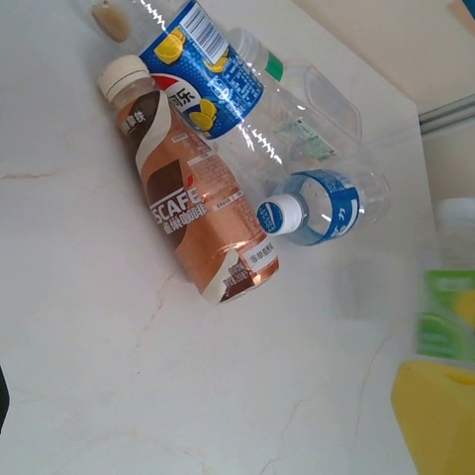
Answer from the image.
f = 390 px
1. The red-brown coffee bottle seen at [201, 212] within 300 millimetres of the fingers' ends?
Yes.
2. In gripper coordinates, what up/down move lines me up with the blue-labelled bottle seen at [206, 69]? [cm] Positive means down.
-6.1
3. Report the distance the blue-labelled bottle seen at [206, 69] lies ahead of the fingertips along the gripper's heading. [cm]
20.6
